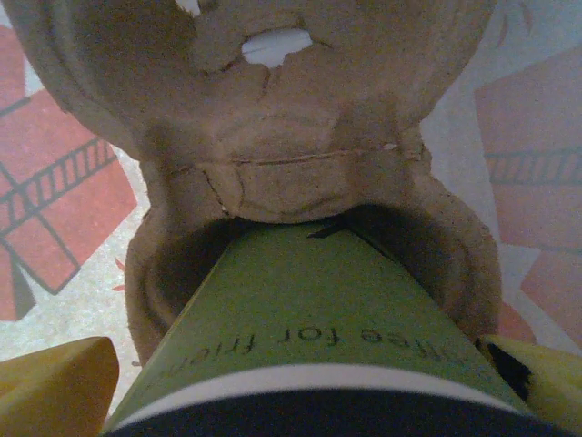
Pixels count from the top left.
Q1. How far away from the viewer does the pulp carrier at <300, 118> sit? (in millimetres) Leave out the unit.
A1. 91

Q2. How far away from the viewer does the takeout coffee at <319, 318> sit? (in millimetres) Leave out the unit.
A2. 58

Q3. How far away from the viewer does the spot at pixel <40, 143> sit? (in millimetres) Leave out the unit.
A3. 136

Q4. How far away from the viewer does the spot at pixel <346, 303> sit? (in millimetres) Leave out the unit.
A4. 62

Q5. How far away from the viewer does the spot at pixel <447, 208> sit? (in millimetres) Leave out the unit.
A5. 94

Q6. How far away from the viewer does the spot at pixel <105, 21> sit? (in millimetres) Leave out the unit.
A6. 84

